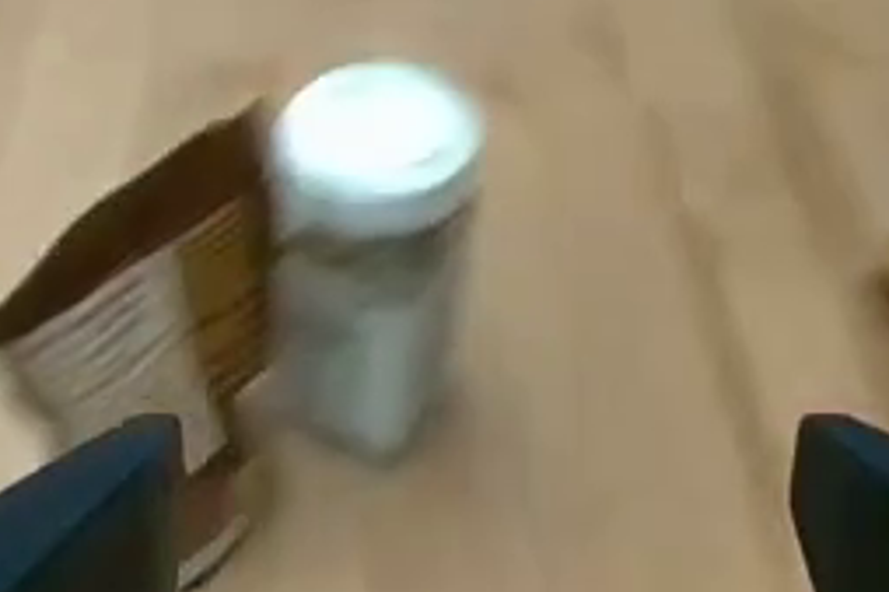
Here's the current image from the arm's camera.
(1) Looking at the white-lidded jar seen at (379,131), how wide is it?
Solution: 4.5 centimeters.
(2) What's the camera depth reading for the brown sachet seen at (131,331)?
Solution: 23.4 centimeters.
